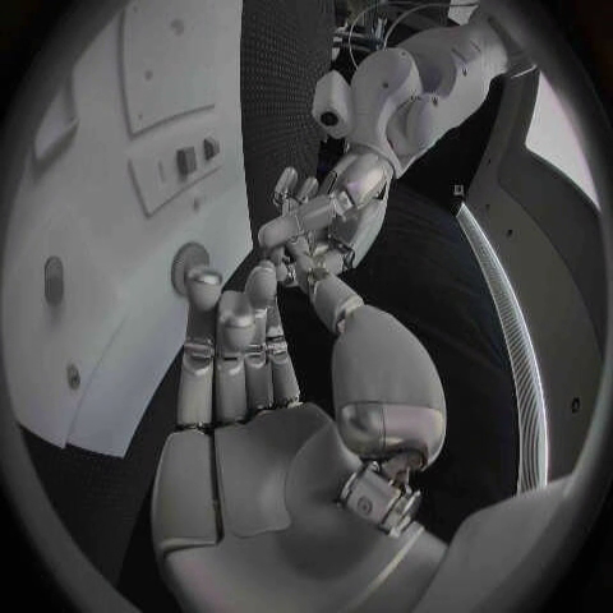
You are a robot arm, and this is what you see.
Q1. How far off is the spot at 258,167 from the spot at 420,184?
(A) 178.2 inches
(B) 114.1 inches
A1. B

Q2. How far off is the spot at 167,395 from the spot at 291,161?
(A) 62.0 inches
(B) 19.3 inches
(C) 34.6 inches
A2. B

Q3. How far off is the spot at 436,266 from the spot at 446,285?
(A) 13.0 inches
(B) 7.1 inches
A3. B

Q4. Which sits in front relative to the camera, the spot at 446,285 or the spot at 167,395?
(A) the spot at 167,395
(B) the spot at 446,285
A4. A

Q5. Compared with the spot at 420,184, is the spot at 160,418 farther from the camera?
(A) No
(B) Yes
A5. A

